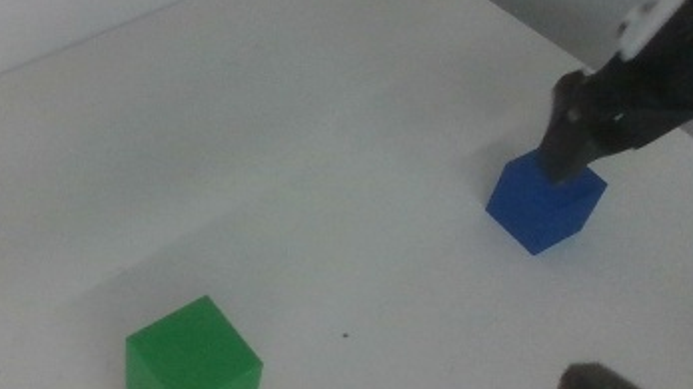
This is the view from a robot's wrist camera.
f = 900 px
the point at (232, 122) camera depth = 28.4 inches
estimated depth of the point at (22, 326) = 22.3 inches
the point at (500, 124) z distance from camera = 29.9 inches
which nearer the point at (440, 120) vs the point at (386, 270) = the point at (386, 270)
